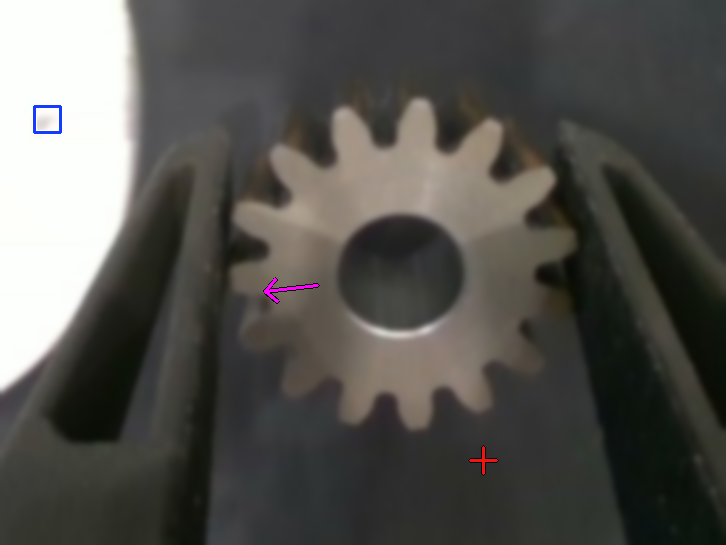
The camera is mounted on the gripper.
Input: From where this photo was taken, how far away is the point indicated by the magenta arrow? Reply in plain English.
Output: From where the picture was taken, the point indicated by the magenta arrow is about 11.0cm away.
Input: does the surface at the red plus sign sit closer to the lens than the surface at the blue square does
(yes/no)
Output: No.
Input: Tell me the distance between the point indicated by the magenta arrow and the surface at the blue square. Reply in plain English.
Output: From the point indicated by the magenta arrow to the surface at the blue square it is 6.4cm.
